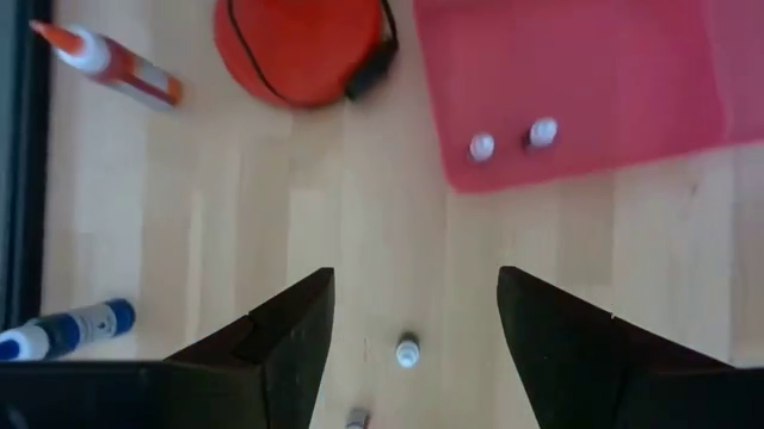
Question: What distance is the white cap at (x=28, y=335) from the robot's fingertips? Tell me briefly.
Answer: Approximately 31.2 centimetres.

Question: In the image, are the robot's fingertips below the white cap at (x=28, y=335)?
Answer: No.

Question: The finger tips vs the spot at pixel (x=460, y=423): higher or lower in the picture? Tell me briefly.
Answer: In the picture, the finger tips appear higher than the spot at pixel (x=460, y=423).

